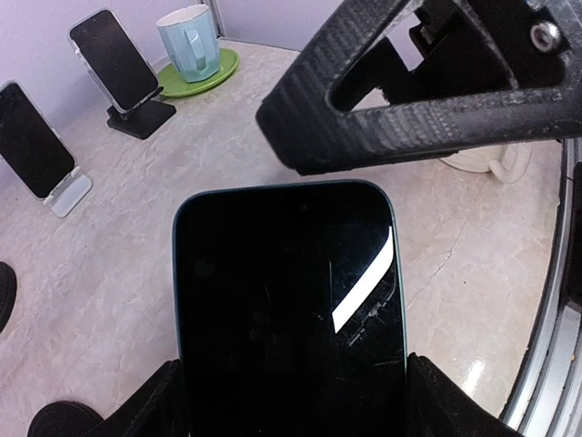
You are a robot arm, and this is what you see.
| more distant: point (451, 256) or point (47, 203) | Point (47, 203). |
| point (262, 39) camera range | 621 mm. |
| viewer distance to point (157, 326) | 249 mm. |
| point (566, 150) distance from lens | 305 mm. |
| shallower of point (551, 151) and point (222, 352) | Point (222, 352). |
